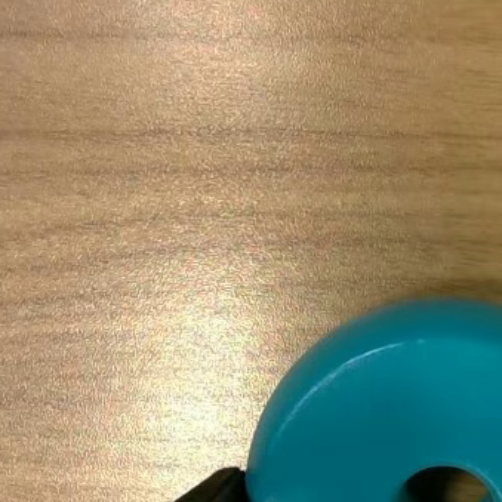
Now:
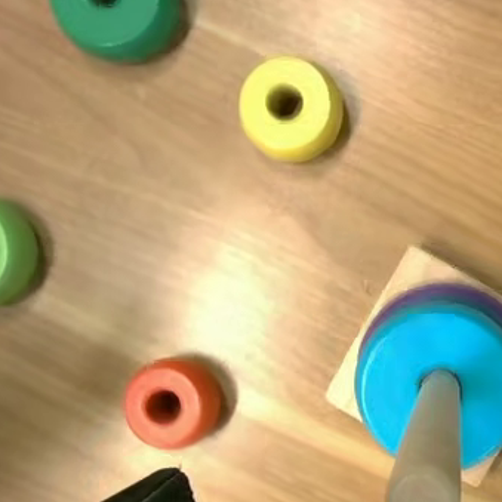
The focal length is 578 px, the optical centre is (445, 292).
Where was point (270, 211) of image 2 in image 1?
out of view
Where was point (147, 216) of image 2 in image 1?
out of view
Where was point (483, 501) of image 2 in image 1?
out of view
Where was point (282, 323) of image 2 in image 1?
out of view
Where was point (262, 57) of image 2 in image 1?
out of view
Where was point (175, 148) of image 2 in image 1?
out of view
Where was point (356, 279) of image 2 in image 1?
out of view
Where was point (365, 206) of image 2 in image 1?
out of view
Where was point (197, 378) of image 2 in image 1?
out of view
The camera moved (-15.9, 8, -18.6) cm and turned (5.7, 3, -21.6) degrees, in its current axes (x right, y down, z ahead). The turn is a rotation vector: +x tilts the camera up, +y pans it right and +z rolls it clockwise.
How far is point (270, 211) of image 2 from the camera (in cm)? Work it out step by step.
Match in image 1: out of view, so can't triangulate
Depth ≈ 28.7 cm
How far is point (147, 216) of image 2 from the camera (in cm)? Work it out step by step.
Match in image 1: out of view, so can't triangulate
Depth ≈ 28.8 cm
